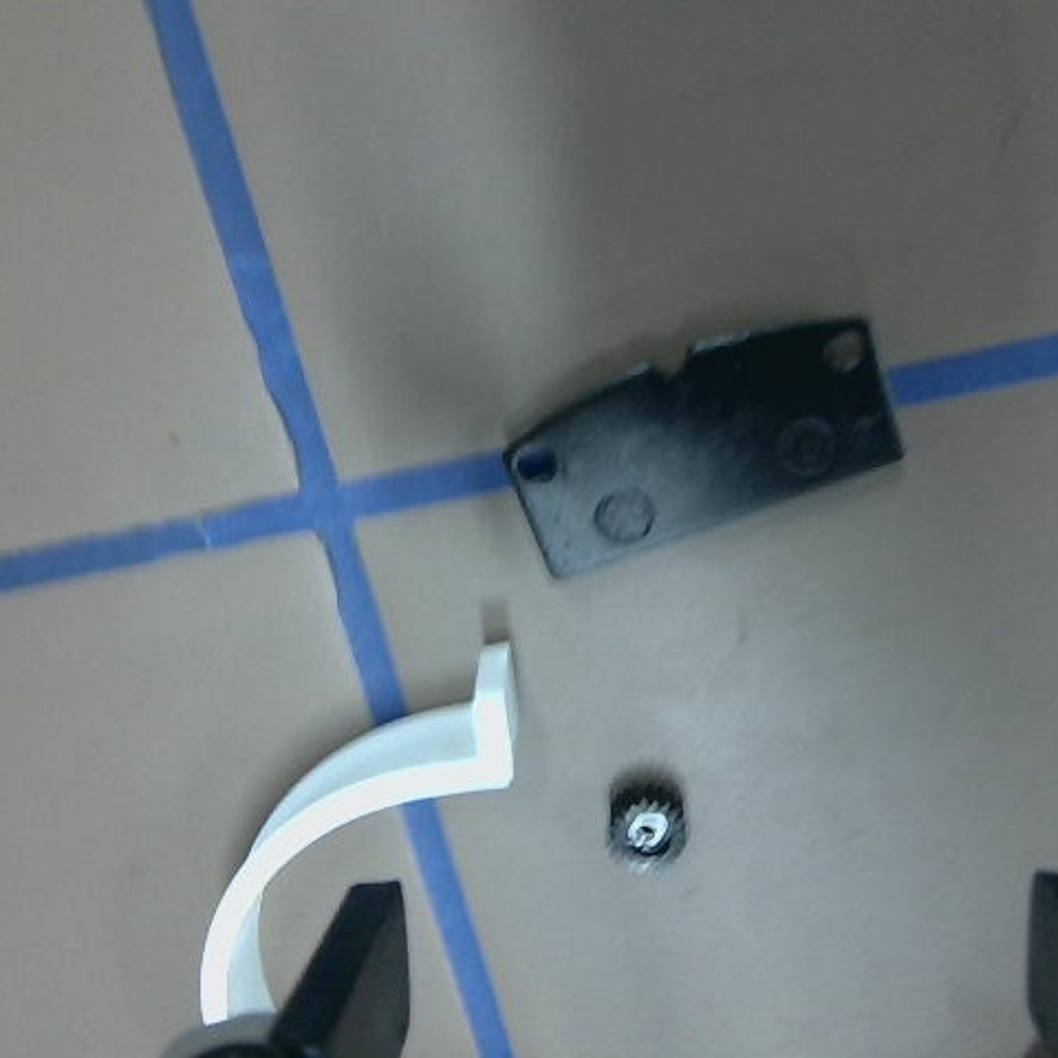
Input: What does the small grey bearing gear measure across, in inches?
Output: 0.8 inches
Input: Say the depth of the small grey bearing gear. [inches]
Output: 10.7 inches
